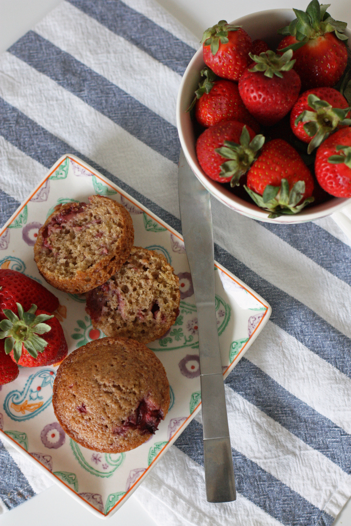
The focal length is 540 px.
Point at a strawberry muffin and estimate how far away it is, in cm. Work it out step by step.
Position in the image: (110, 395)
Opposite edges: (61, 425), (161, 363)
Apparent span = sqrt((161 - 61)^2 + (425 - 363)^2) = 118 px
Actual span ≈ 7.2 cm
Depth = focal length * actual span / apparent span = 540 * 7.2 / 118 = 32.9 cm
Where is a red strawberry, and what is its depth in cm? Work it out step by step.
Position in the image: (270, 87)
Opposite edges: (263, 124), (275, 53)
Apparent span = sqrt((275 - 263)^2 + (124 - 53)^2) = 72 px
Actual span ≈ 3.6 cm
Depth = focal length * actual span / apparent span = 540 * 3.6 / 72 = 27.0 cm
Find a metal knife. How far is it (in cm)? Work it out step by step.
Position in the image: (207, 334)
Opposite edges: (183, 153), (222, 500)
Apparent span = sqrt((222 - 183)^2 + (500 - 153)^2) = 349 px
Actual span ≈ 22.6 cm
Depth = focal length * actual span / apparent span = 540 * 22.6 / 349 = 35.0 cm
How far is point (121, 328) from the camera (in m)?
0.35
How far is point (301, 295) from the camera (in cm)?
37.9
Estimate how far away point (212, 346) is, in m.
0.35
